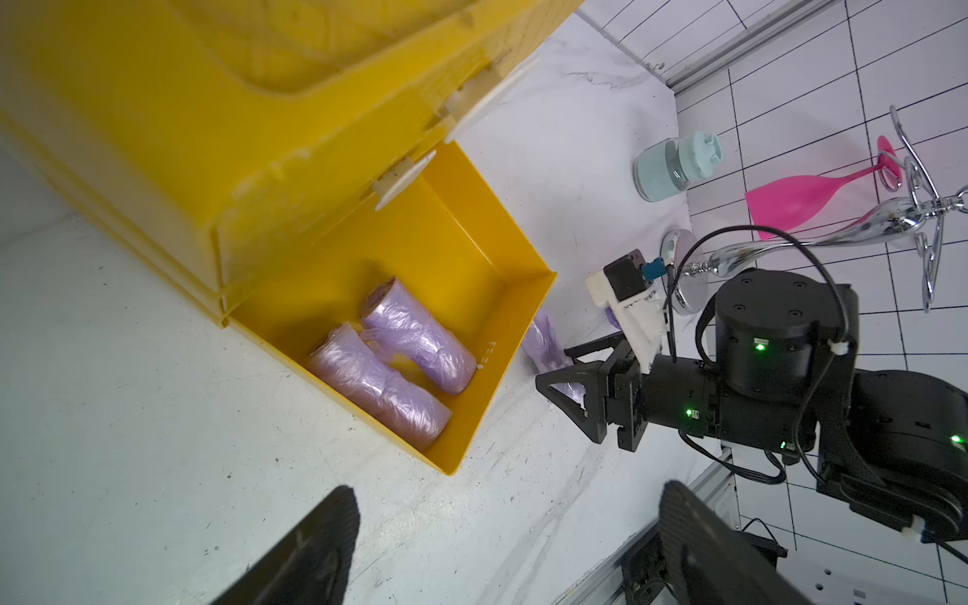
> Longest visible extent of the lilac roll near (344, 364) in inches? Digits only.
4.0
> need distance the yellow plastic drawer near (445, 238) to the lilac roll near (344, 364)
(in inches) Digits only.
5.7
